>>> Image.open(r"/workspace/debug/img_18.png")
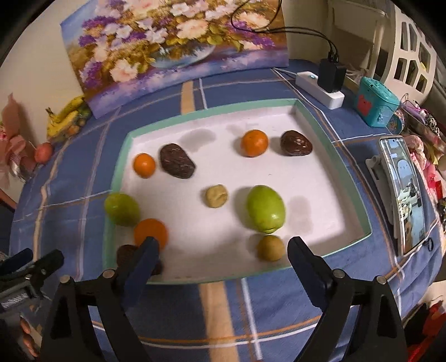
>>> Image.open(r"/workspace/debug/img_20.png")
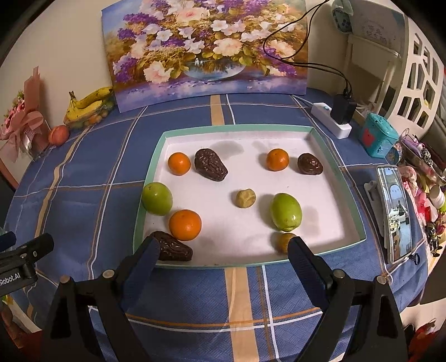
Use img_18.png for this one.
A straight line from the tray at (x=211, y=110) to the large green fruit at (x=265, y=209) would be 17.9 centimetres long.
